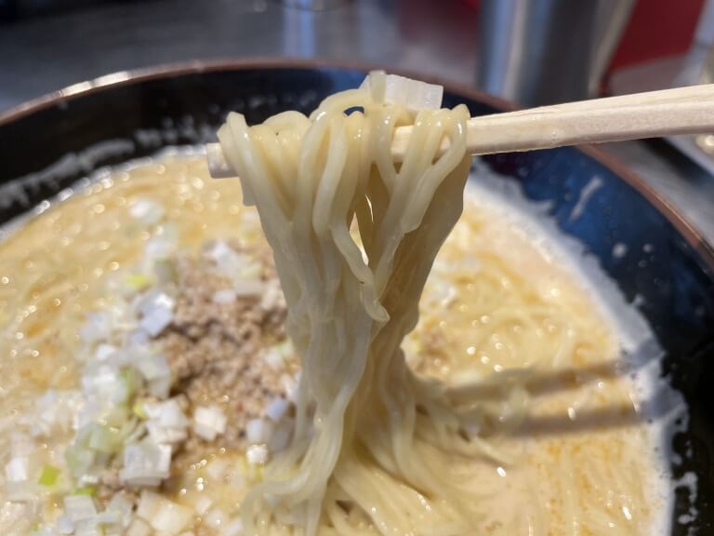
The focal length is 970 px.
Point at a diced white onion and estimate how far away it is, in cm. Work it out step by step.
Location: (406, 91)
Edges: (364, 79), (441, 100)
Apparent size = √((441 - 364)² + (100 - 79)²) = 80 px
Physical size ≈ 1.4 cm
Depth = focal length × physical size / apparent size = 970 × 1.4 / 80 = 17.0 cm
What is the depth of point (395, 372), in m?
0.199
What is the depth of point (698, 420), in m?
0.206
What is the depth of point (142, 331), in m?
0.217
